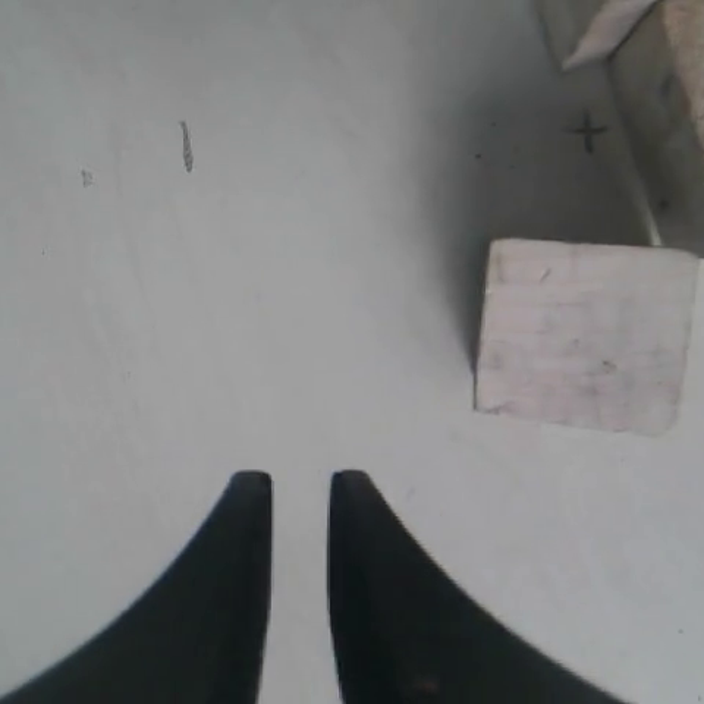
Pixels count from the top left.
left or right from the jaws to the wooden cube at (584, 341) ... Right.
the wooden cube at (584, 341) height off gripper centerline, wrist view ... Up 0.7 inches.
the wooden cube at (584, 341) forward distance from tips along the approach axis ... 1.6 inches.
